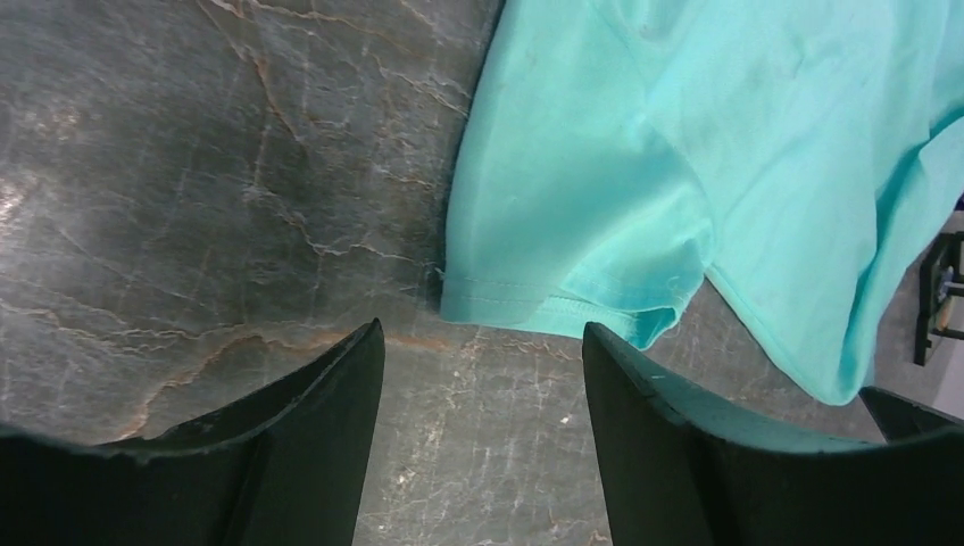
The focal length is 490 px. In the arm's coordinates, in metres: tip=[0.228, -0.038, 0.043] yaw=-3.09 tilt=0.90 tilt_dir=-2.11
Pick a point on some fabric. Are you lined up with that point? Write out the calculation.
Fabric: at (714, 137)
Going straight down, the gripper lands at: (425, 311)
Gap right in the image ≈ 0.168 m
Gap up in the image ≈ 0.069 m
Image right, in the arm's axes = (cos(yaw), sin(yaw)) = (cos(-3.09), sin(-3.09)) = (-0.999, -0.052)
Image up, in the arm's axes = (-sin(yaw), cos(yaw)) = (0.052, -0.999)
Move = gap right * image right + gap up * image up = 0.168 * (-0.999, -0.052) + 0.069 * (0.052, -0.999) = (-0.164, -0.078) m
Goal = tip + move = (0.228, -0.038) + (-0.164, -0.078) = (0.064, -0.116) m
Distance to move = sqrt((-0.164)^2 + (-0.078)^2) = 0.182 m
Lined up (within 0.02 m)? 0.182 >= 0.02, so no
